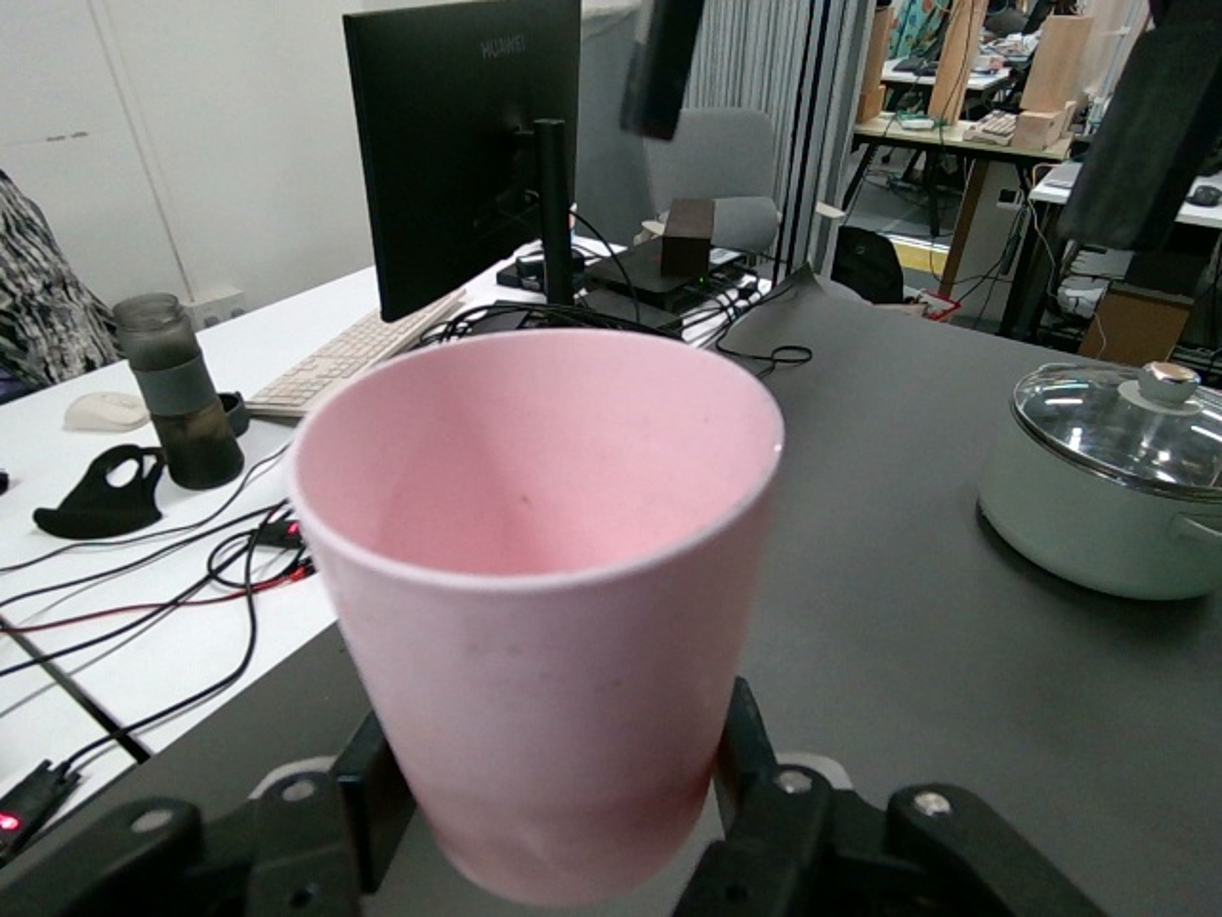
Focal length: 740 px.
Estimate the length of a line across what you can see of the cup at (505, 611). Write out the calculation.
Actual size ≈ 9.4 cm
Endpoints: (459, 869), (557, 329)
Apparent size = √((557 - 459)² + (869 - 329)²) = 549 px
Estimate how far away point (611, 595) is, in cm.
8.1
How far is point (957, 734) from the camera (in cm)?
58.6
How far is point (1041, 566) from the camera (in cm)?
74.2
